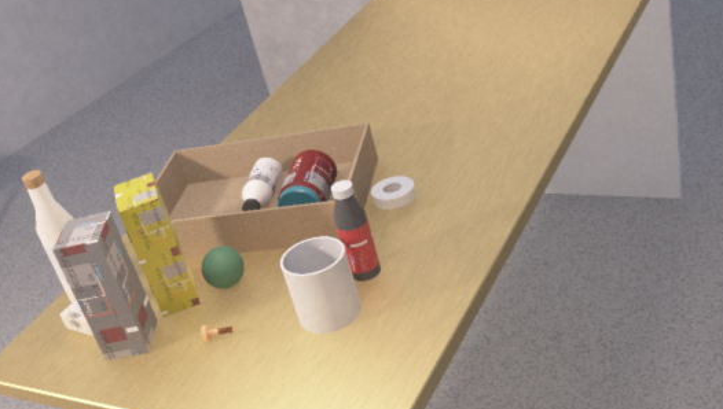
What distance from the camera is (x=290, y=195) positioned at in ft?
4.947

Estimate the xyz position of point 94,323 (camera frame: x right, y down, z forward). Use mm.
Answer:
(-384, 171, 1321)

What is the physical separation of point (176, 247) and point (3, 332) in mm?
1529

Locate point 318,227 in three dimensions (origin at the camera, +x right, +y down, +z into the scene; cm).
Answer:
(-6.8, 3.6, 147.9)

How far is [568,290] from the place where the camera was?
2.247 meters

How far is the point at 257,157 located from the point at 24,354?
0.556 meters

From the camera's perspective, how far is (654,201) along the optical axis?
97.60 inches

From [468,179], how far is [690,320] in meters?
0.787

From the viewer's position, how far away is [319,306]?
1273 mm

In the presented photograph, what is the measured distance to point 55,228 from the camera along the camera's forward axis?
4.728 ft

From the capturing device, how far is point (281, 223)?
58.49 inches

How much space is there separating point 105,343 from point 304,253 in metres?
0.322

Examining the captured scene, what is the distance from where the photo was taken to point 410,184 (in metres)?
1.554

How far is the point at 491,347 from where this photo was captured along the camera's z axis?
2133mm

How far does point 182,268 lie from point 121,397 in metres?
0.217

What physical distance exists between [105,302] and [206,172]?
508mm

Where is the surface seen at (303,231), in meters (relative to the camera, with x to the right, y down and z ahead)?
(-0.093, 0.043, 1.488)

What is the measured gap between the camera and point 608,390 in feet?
6.375
